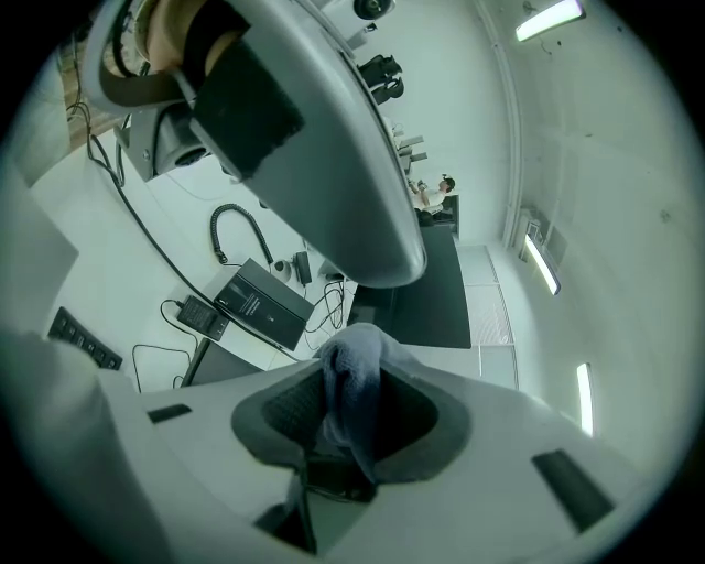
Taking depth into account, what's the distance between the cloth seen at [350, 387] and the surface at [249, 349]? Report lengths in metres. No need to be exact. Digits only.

0.4

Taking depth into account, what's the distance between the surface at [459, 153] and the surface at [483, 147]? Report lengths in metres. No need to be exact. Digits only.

0.5

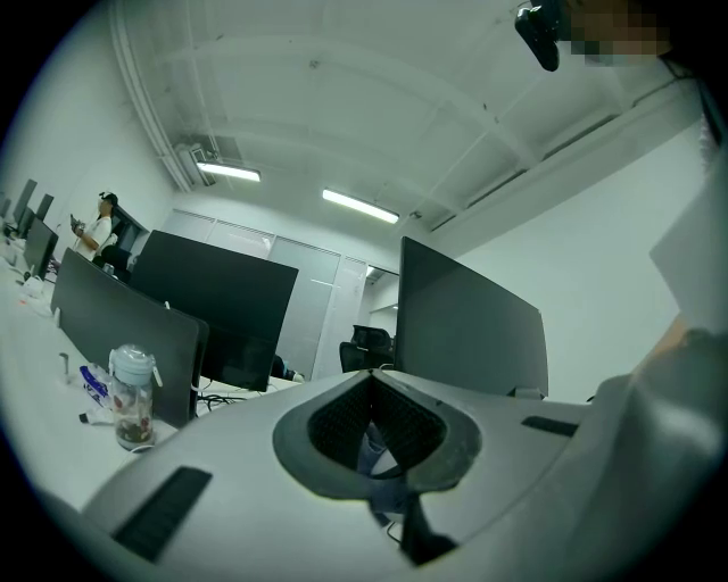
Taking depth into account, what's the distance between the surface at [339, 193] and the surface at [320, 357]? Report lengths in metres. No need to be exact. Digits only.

2.4

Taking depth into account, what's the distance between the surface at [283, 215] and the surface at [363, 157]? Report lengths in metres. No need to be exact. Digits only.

1.6

